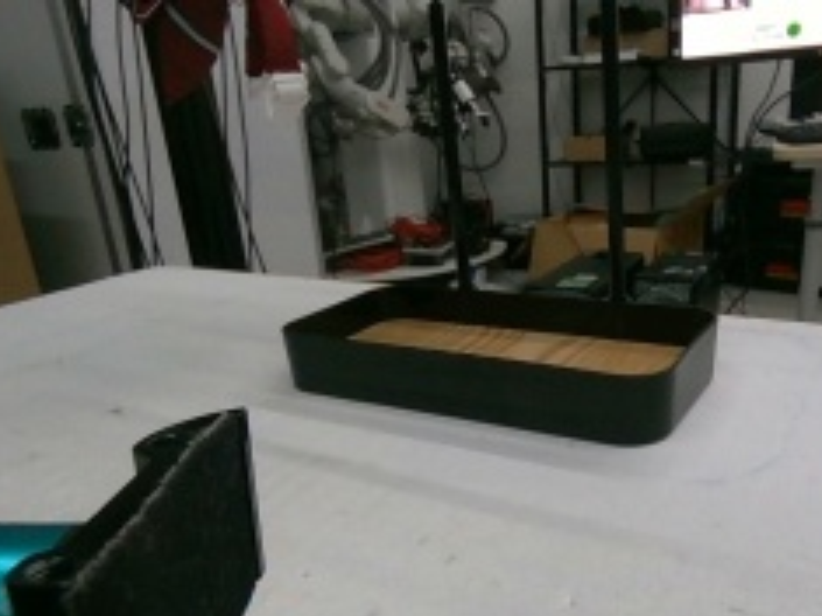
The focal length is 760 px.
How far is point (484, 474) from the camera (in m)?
0.287
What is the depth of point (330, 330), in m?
0.413
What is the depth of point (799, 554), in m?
0.225
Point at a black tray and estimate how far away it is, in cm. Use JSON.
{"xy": [624, 407], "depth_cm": 29.4}
